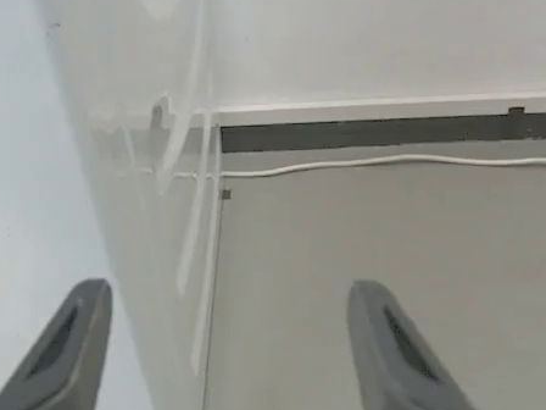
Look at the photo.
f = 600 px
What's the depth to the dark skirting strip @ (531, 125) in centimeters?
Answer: 83.2 cm
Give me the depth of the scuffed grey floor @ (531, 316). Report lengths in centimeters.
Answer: 63.6 cm
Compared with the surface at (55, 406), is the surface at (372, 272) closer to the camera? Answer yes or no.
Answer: no
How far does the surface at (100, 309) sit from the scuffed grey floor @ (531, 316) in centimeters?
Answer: 61.9 cm
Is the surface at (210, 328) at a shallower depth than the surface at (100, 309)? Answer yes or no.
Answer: no
